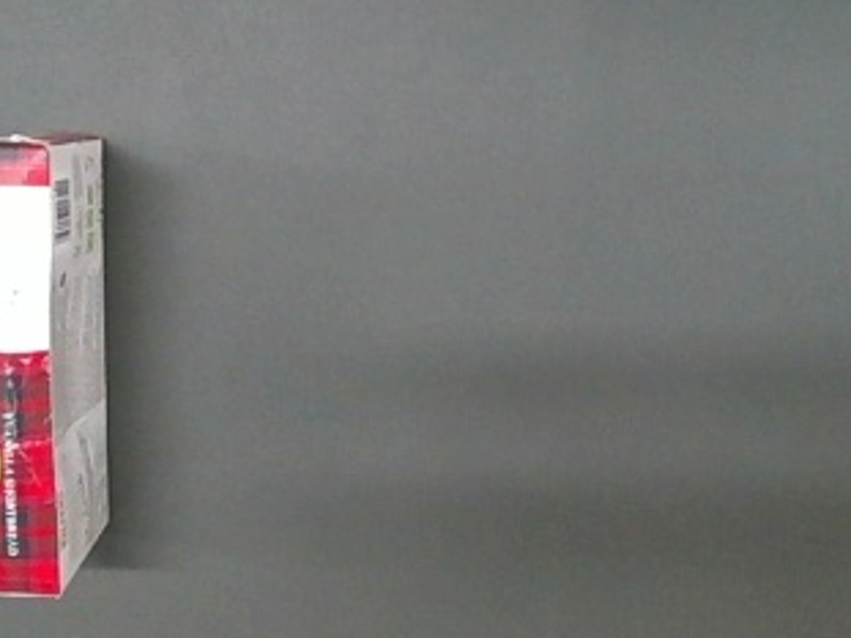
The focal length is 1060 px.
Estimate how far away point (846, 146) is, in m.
0.53
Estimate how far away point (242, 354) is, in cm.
54.8
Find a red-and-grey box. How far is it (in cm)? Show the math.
Pixel: (31, 187)
Opposite edges: (31, 137), (38, 595)
Apparent size = sqrt((38 - 31)^2 + (595 - 137)^2) = 458 px
Real size: about 20.1 cm
Distance from the camera = focal length * real size / apparent size = 1060 * 20.1 / 458 = 46.5 cm
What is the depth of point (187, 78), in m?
0.52
